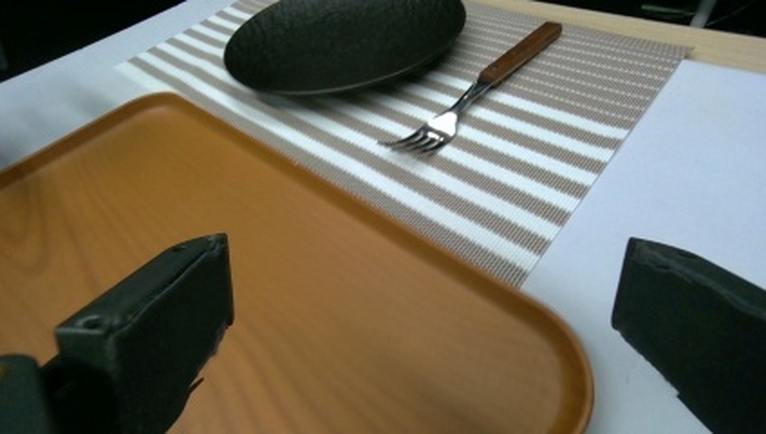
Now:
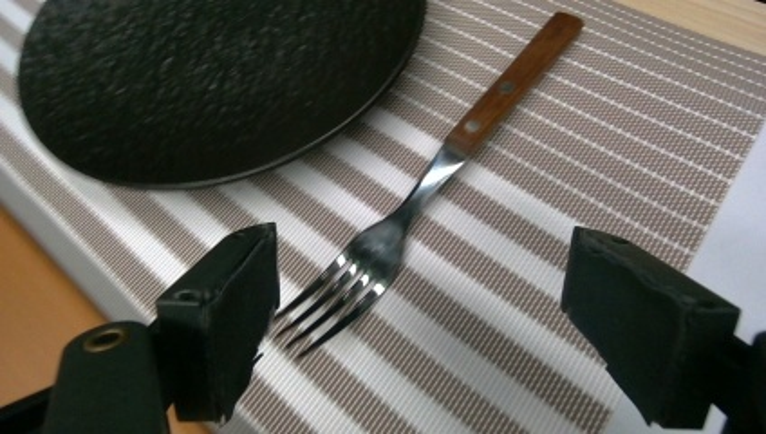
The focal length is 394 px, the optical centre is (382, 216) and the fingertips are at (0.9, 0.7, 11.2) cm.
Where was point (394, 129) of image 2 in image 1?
[443, 79]
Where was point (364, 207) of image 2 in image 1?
[427, 111]
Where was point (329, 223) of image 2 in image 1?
[406, 119]
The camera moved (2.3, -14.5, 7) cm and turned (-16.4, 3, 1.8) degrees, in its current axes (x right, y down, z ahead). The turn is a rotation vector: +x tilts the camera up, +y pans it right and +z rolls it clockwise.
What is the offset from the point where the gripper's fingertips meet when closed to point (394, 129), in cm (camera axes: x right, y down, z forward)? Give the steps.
Same point in image 1: (443, 79)
Lens distortion: small
Without the rotation = (443, 79) rotated by (16.4, -3, -1.8) degrees = (423, -66)
Disparity in y = -66 - 129 = -195 px
Pixels from centre = -66 - 216 = -282 px
Depth = (focal length * move down - pixels from centre * move ahead) / disparity = (394 * (-14.5) - (-282) * 7) / (-195) = (-5713 - (-1974)) / (-195) = -3739 / (-195) = 19.2 cm
Right of the camera = (x - centre x) * depth / focal length = (394 - 382) * 19.2 / 394 = 0.6 cm
Down from the camera = (y - centre y) * depth / focal length = (129 - 216) * 19.2 / 394 = -4.2 cm
From the fingertips = (right, down, depth) - fingertips = (0.6, -4.2, 19.2) - (0.9, 0.7, 11.2) = (-0.3, -4.9, 8.0) cm
Between the fingers? no
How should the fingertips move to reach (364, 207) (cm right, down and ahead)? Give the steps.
Same point in image 1: (427, 111)
Lens distortion: small
Without the rotation = (427, 111) rotated by (16.4, -3, -1.8) degrees = (405, -24)
Disparity in y = -24 - 207 = -231 px
Pixels from centre = -24 - 216 = -240 px
Depth = (focal length * move down - pixels from centre * move ahead) / disparity = (394 * (-14.5) - (-240) * 7) / (-231) = (-5713 - (-1680)) / (-231) = -4033 / (-231) = 17.5 cm
Right of the camera = (x - centre x) * depth / focal length = (364 - 382) * 17.5 / 394 = -0.8 cm
Down from the camera = (y - centre y) * depth / focal length = (207 - 216) * 17.5 / 394 = -0.4 cm
From the fingertips = (right, down, depth) - fingertips = (-0.8, -0.4, 17.5) - (0.9, 0.7, 11.2) = (-1.7, -1.1, 6.3) cm
Between the fingers? no
